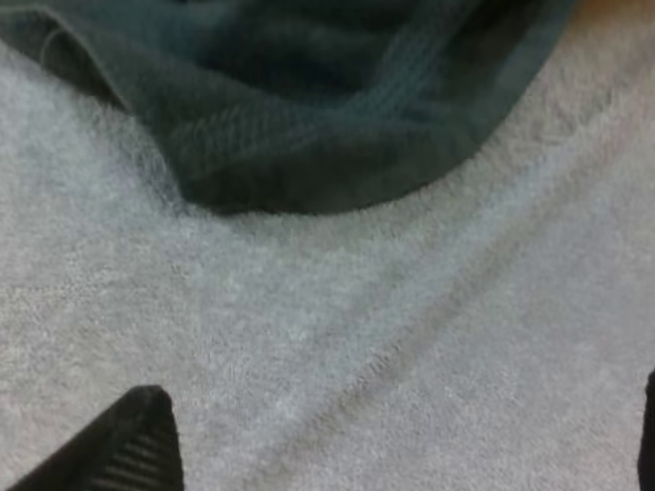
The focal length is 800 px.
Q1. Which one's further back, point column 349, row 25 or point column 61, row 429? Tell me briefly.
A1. Point column 349, row 25 lies farther out.

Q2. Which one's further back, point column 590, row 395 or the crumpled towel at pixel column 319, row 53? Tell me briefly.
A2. The crumpled towel at pixel column 319, row 53 lies farther out.

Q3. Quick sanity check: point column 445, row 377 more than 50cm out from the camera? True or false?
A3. false

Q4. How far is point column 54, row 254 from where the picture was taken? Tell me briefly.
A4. Roughly 36.0cm.

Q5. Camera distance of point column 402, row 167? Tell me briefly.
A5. Approximately 38.2cm.

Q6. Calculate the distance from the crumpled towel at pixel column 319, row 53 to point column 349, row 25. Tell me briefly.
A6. 2.2cm or so.

